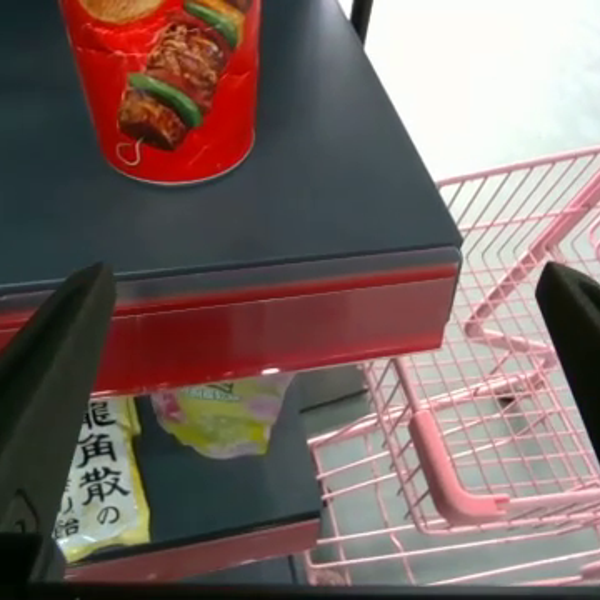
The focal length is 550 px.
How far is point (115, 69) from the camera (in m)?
0.188
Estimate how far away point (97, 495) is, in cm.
52.8
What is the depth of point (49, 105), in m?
0.250
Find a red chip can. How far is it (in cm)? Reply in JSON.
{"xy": [167, 50], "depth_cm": 18.4}
